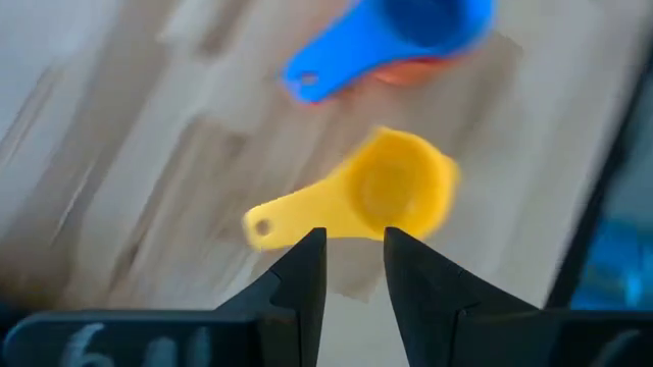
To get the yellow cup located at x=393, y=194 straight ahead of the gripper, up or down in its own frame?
Down.
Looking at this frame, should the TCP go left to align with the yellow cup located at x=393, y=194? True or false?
False.
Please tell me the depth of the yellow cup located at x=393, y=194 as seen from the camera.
21.6 cm.
